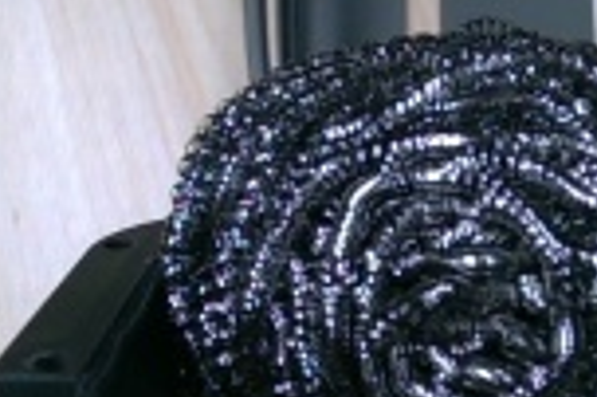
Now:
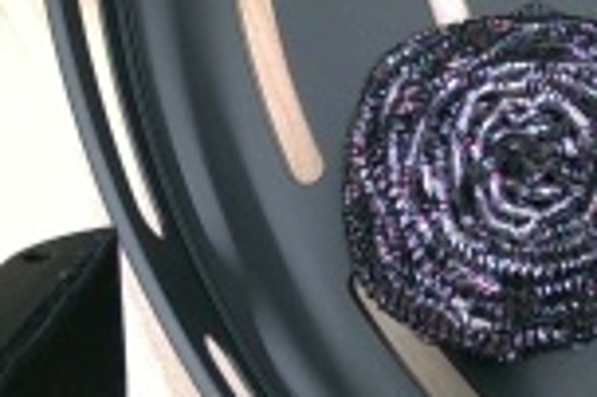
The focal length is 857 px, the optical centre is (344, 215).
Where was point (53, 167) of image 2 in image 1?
hidden
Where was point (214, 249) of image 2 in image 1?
hidden
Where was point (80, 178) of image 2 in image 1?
hidden
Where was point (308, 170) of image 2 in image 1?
hidden
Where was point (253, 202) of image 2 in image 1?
hidden
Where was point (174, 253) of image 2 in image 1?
hidden
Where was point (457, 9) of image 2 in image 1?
out of view
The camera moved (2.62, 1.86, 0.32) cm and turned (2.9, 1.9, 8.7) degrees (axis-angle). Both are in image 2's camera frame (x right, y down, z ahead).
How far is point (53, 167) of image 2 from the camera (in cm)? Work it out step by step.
Match in image 1: hidden, so can't triangulate
Depth by eye ≈ 18.6 cm
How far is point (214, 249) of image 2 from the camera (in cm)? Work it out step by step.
Match in image 1: hidden, so can't triangulate
Depth by eye ≈ 17.8 cm
